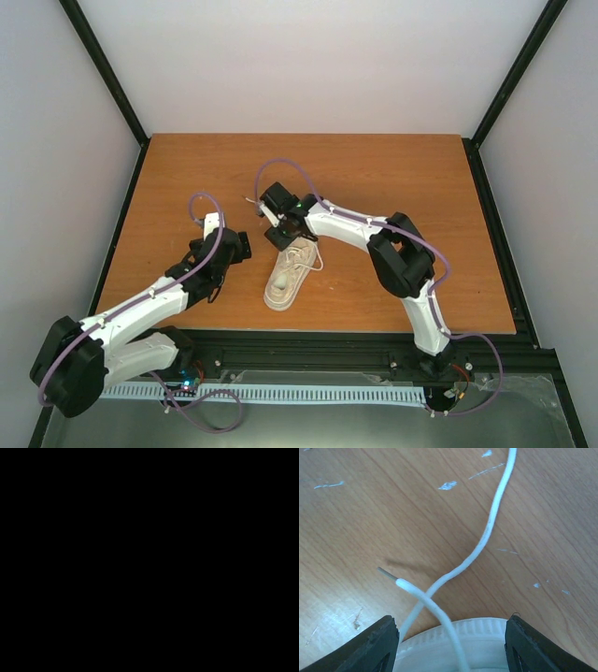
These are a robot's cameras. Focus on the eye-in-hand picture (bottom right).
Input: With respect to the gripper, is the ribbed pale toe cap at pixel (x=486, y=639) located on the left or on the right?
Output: My answer: right.
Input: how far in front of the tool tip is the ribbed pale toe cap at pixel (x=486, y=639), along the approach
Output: Around 3 centimetres to go.
